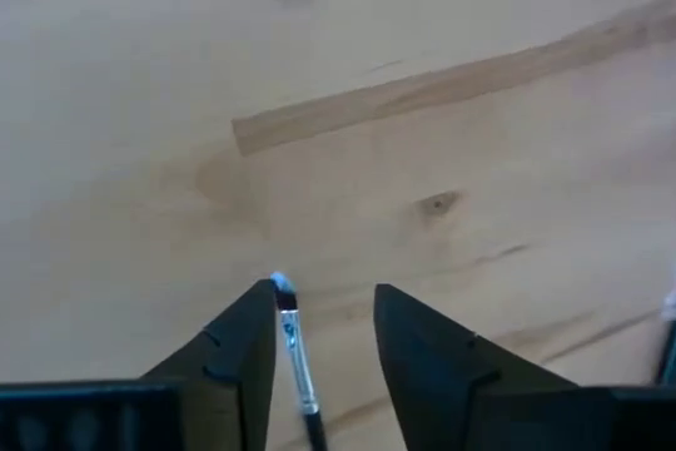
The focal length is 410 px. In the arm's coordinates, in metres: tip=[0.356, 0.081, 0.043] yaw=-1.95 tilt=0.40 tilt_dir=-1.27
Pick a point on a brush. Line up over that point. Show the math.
Brush: at (306, 396)
Going straight down, the gripper lands at: (295, 275)
Offset right in the image ≈ 0.005 m
Offset up in the image ≈ -0.045 m
Image right, in the arm's axes = (cos(yaw), sin(yaw)) = (cos(-1.95), sin(-1.95)) = (-0.370, -0.929)
Image up, in the arm's axes = (-sin(yaw), cos(yaw)) = (0.929, -0.370)
Move = offset right × image right + offset up × image up = 0.005 × (-0.370, -0.929) + (-0.045) × (0.929, -0.370) = (-0.044, 0.012) m
New position = tip + move = (0.356, 0.081) + (-0.044, 0.012) = (0.312, 0.093) m
Distance to move = √((-0.044)² + 0.012²) = 0.046 m
Lined up before the move (within 0.02 m)? 0.046 ≥ 0.02, so no
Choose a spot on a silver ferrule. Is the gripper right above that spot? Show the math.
Silver ferrule: at (288, 315)
Going straight down, the gripper lands at: (295, 275)
Offset right in the image ≈ -0.002 m
Offset up in the image ≈ -0.014 m
Image right, in the arm's axes = (cos(yaw), sin(yaw)) = (cos(-1.95), sin(-1.95)) = (-0.370, -0.929)
Image up, in the arm's axes = (-sin(yaw), cos(yaw)) = (0.929, -0.370)
Move = offset right × image right + offset up × image up = -0.002 × (-0.370, -0.929) + (-0.014) × (0.929, -0.370) = (-0.012, 0.007) m
New position = tip + move = (0.356, 0.081) + (-0.012, 0.007) = (0.344, 0.088) m
Distance to move = √((-0.012)² + 0.007²) = 0.014 m
Lined up (within 0.02 m)? 0.014 < 0.02, so yes
